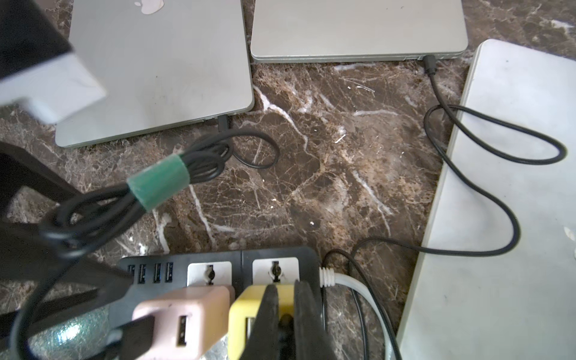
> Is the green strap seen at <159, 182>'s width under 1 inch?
Yes
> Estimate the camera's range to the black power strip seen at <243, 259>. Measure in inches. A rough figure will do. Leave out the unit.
6
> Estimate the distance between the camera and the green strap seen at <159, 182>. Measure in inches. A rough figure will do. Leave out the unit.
3
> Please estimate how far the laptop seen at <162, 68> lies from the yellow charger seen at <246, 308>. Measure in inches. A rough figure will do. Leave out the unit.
9
